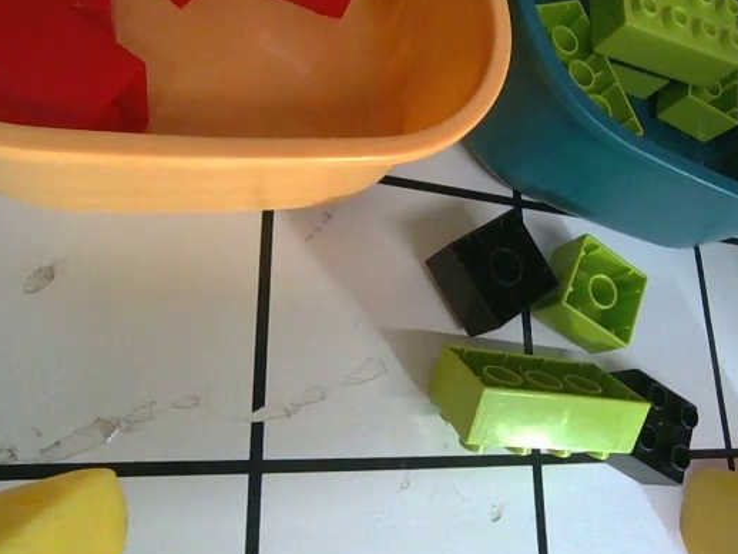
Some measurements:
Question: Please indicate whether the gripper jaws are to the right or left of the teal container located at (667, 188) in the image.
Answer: Left

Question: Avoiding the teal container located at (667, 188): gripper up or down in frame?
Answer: Down

